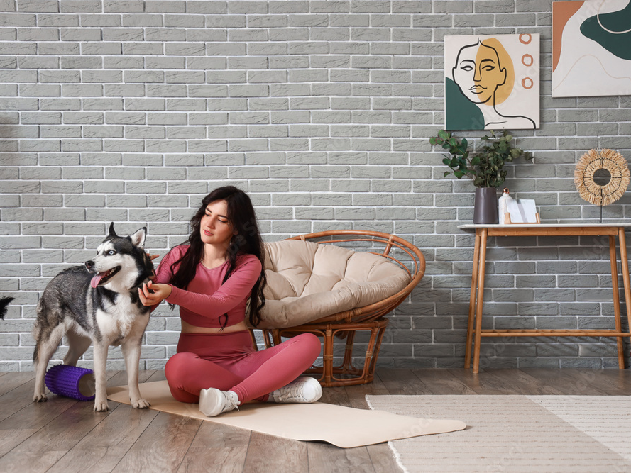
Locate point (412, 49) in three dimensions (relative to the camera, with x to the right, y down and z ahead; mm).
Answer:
(566, -1095, 3153)

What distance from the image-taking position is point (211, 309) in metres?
2.03

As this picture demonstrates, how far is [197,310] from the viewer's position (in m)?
2.00

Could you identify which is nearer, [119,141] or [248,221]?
[248,221]

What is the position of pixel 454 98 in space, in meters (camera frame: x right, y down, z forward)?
(0.81, -0.81, 3.15)

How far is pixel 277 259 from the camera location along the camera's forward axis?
2865mm

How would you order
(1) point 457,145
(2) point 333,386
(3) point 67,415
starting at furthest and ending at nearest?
(1) point 457,145
(2) point 333,386
(3) point 67,415

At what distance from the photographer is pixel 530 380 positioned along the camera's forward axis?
2689mm

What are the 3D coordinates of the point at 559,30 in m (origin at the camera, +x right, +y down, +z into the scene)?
(1.42, -1.20, 3.14)

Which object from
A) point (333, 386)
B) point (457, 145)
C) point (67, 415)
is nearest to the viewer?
point (67, 415)

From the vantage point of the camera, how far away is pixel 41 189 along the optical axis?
3.07 metres

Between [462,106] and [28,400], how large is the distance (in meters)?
2.70

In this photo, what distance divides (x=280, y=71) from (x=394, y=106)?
27.6 inches

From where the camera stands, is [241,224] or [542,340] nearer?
[241,224]

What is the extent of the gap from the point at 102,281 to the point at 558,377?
2.27 meters

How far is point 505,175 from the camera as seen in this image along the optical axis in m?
3.02

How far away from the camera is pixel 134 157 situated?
310cm

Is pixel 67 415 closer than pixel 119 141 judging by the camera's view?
Yes

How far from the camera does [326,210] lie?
3.14 meters

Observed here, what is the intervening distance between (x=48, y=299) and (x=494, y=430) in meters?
1.82

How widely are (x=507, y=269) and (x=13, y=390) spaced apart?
8.82ft

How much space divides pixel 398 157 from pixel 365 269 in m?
0.76

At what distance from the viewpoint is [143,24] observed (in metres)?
3.10
